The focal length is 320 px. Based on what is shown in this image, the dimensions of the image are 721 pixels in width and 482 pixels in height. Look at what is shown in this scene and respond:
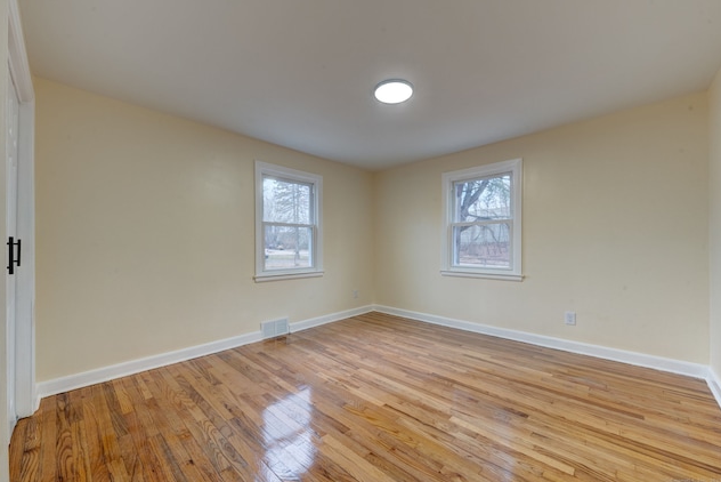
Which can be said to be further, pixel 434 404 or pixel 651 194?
pixel 651 194

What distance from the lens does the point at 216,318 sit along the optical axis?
3.30 metres

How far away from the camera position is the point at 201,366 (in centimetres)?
291

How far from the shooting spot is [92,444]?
1.78 meters

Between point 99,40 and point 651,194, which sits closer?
point 99,40

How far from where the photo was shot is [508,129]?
335 cm

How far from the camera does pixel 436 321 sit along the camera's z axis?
436 centimetres

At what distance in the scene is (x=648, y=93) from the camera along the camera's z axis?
259 cm

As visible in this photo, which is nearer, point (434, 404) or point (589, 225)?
point (434, 404)

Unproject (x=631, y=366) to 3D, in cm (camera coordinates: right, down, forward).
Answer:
(245, 113, 286)

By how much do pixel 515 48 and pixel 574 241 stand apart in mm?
2111

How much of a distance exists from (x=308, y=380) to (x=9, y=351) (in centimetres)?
195

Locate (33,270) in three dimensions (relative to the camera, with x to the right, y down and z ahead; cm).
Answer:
(-223, 20, 214)

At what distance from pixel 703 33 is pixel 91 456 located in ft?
13.8

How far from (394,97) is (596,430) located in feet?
8.73

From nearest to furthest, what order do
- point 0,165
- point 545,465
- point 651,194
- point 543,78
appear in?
point 0,165 < point 545,465 < point 543,78 < point 651,194

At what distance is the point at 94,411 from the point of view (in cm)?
212

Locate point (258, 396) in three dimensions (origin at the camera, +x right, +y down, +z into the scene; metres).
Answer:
(-0.75, 1.15, 2.33)

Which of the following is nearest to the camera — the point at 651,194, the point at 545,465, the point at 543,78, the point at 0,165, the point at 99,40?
the point at 0,165

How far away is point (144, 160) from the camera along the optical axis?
2.82 metres

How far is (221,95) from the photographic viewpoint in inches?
102

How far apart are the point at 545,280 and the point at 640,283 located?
0.77 meters

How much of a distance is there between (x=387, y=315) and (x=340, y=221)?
1.62 metres
